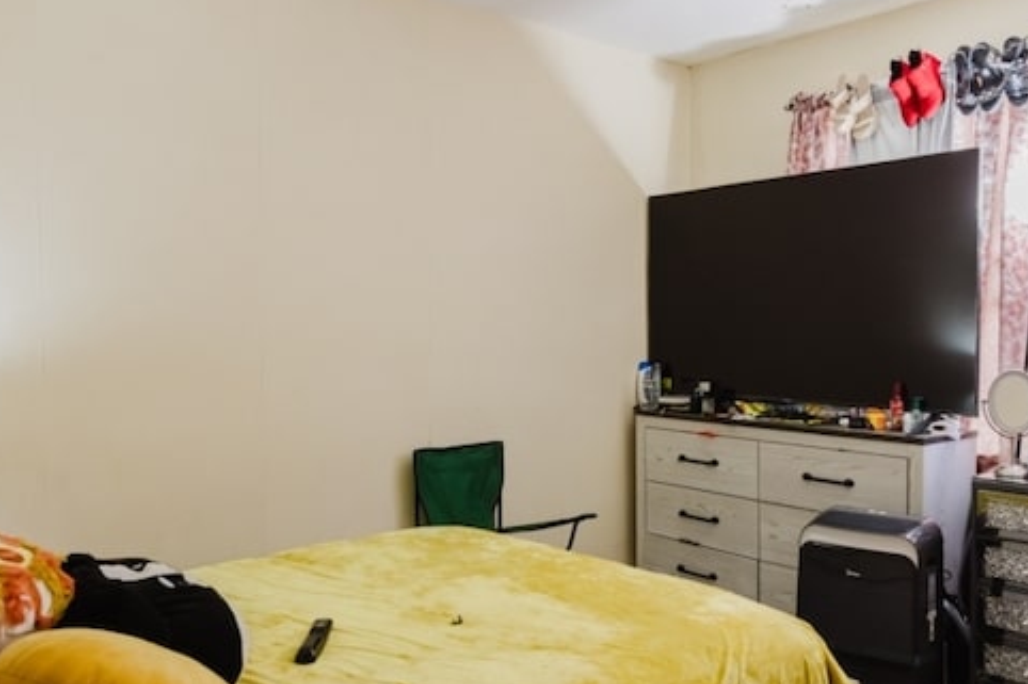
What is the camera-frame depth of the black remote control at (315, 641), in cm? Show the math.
Opposite edges: (329, 617), (302, 665)
Real size parallel to the image plane ~ 11.3 cm
Apparent size = sqrt((329 - 302)**2 + (665 - 617)**2) = 55 px
Focal length ~ 960 px
Distance = focal length * real size / apparent size = 960 * 11.3 / 55 = 197.2 cm
